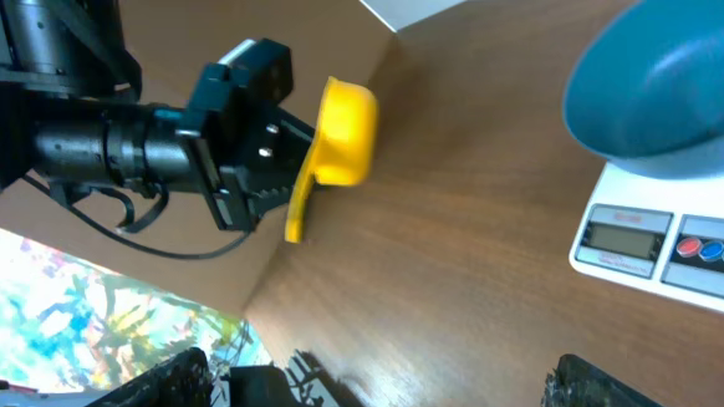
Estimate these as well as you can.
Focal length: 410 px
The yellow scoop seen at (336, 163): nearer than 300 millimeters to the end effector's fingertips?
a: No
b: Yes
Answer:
b: Yes
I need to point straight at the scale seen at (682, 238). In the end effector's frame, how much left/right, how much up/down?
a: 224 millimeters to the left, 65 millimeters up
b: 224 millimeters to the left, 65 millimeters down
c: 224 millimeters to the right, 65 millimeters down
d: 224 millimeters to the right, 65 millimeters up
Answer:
c: 224 millimeters to the right, 65 millimeters down
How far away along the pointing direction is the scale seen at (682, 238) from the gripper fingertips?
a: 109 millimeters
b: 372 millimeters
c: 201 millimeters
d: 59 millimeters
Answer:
c: 201 millimeters
